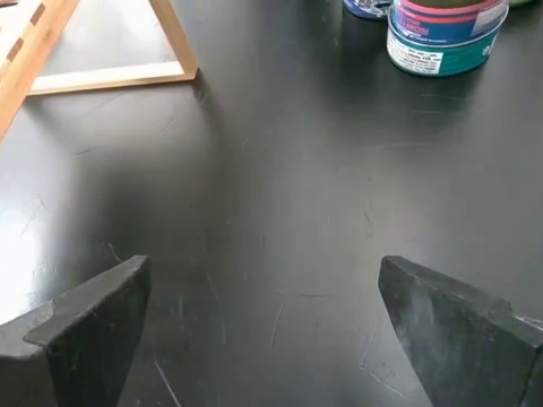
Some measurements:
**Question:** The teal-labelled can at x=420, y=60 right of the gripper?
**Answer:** Yes.

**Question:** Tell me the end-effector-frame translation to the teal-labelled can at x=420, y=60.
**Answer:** 13.9 cm to the right, 6.6 cm up and 22.0 cm forward.

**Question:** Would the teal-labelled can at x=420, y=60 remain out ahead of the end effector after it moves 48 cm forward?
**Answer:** No.

